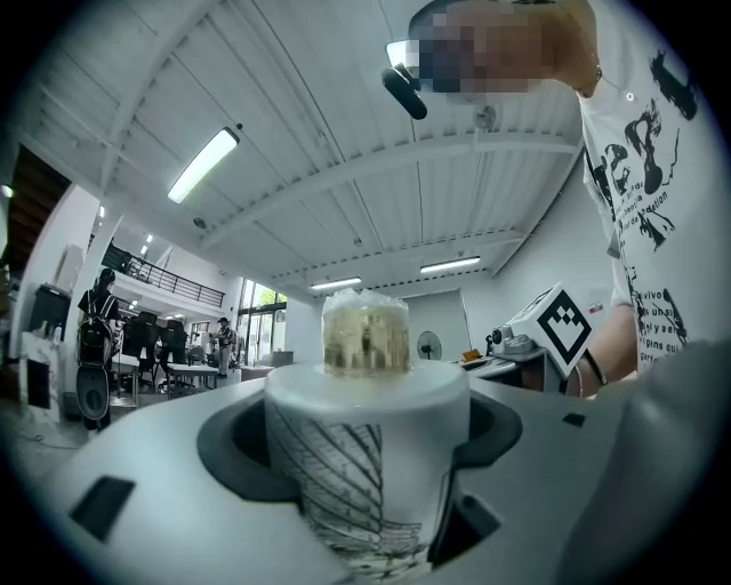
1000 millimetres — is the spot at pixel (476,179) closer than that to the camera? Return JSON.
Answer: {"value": false}
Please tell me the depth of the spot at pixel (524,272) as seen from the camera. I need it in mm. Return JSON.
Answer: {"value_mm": 3142}
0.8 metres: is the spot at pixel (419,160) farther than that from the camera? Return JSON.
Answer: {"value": true}
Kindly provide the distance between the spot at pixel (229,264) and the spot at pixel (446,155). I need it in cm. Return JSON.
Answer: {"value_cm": 437.4}
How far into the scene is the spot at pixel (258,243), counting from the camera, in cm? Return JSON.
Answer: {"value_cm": 302.8}
